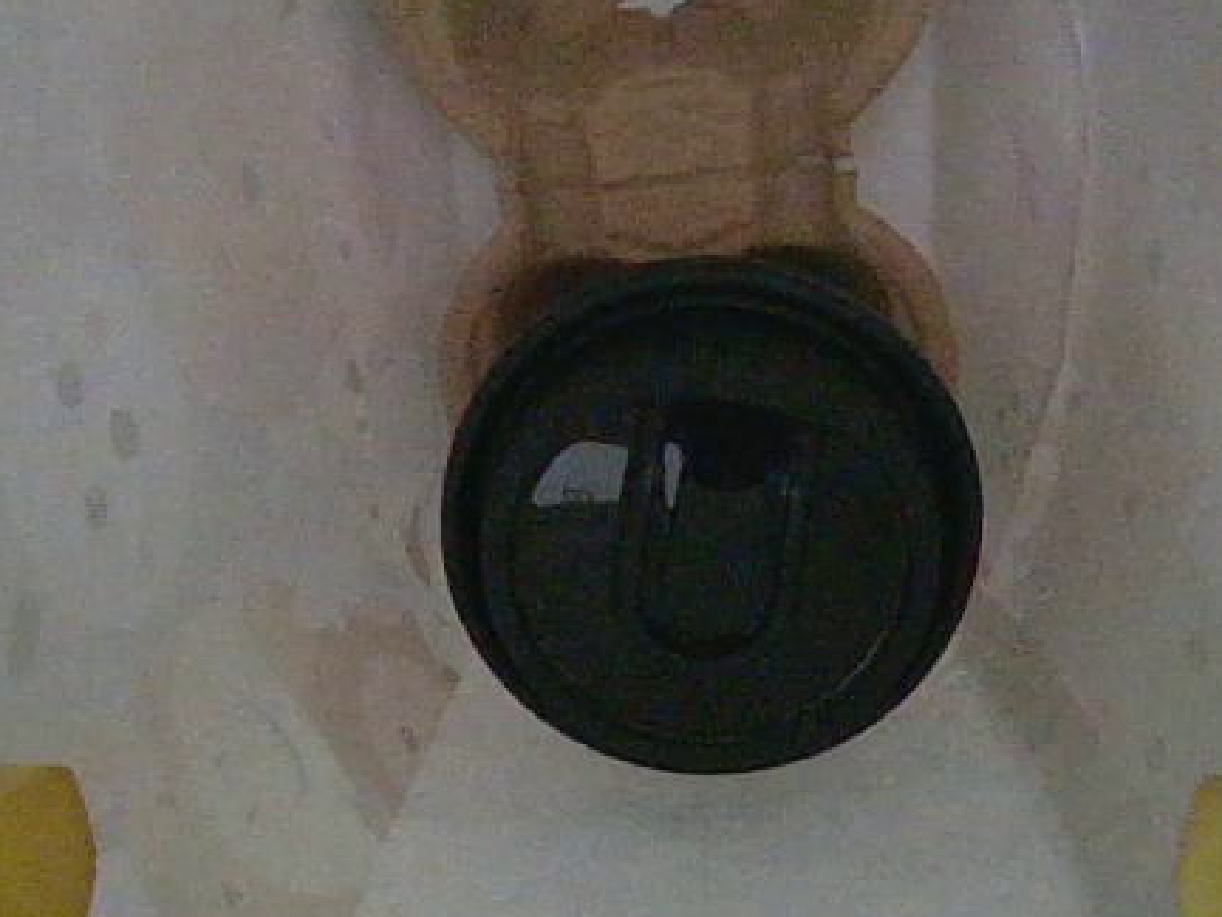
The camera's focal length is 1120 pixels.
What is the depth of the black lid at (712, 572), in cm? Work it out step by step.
Actual size: about 8.0 cm
Endpoints: (712, 261), (712, 771)
Apparent size = 771 - 261 = 510 px
Depth = focal length * actual size / apparent size = 1120 * 8.0 / 510 = 17.6 cm
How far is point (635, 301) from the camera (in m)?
0.165
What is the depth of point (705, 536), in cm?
16.7
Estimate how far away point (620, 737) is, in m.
0.177
